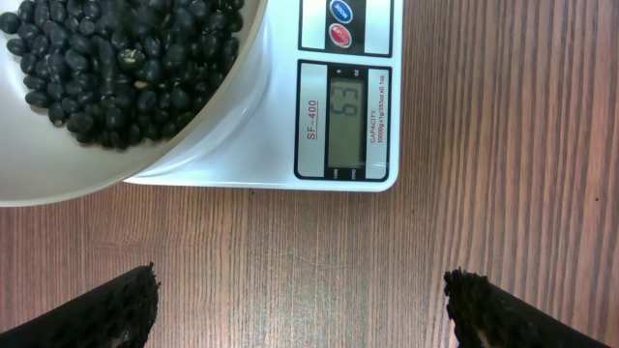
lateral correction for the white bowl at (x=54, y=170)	left
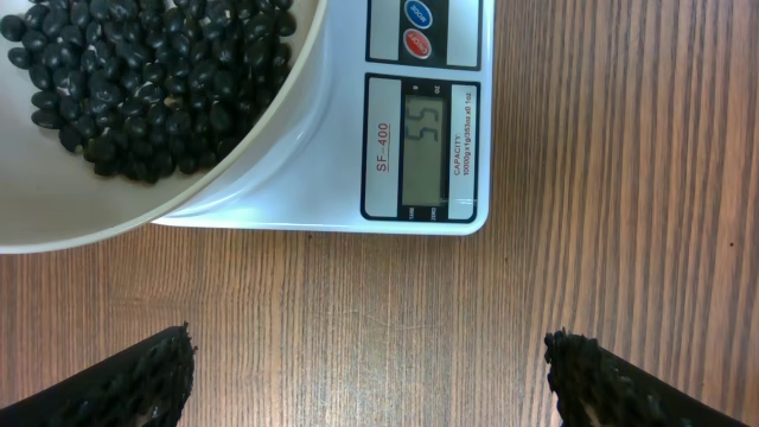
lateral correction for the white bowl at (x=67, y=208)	left
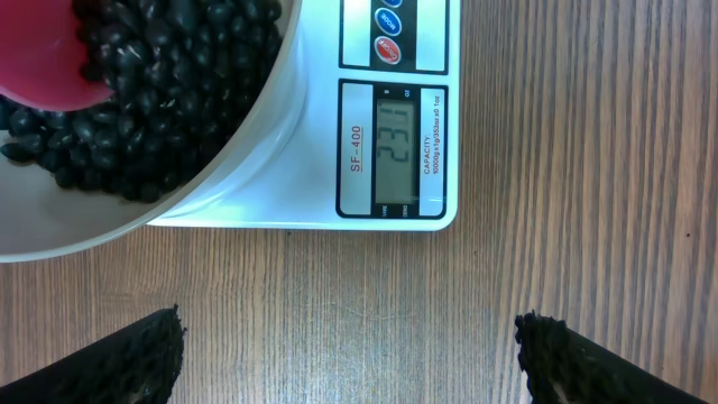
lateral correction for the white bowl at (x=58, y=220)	left
